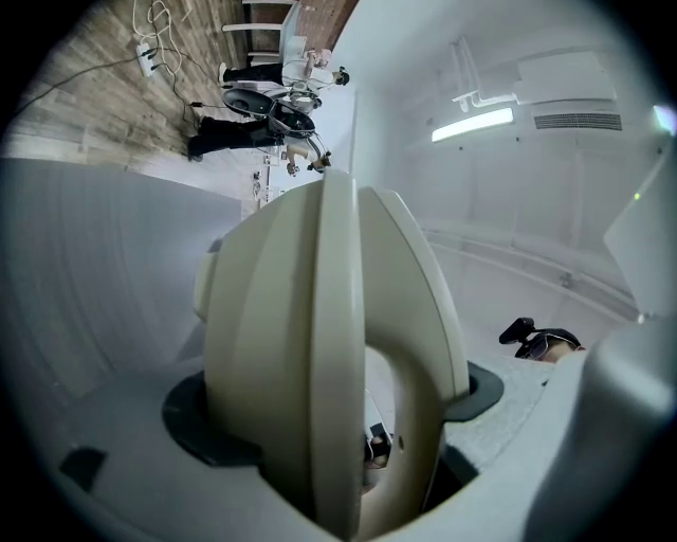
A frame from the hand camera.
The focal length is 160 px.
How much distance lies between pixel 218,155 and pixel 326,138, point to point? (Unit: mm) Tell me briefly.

Pixel 218,155 and pixel 326,138 are 4013 millimetres apart.

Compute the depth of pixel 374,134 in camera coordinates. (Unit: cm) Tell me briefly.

The range from the camera to pixel 374,134 is 247.4 centimetres.

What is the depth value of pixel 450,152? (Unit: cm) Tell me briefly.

Pixel 450,152 has a depth from the camera of 196.3 centimetres.

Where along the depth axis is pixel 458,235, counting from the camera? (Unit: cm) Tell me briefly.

The estimated depth of pixel 458,235 from the camera is 211.6 centimetres.

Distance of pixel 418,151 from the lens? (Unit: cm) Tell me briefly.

Pixel 418,151 is at a depth of 250.5 centimetres.

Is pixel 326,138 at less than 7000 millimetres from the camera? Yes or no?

Yes.

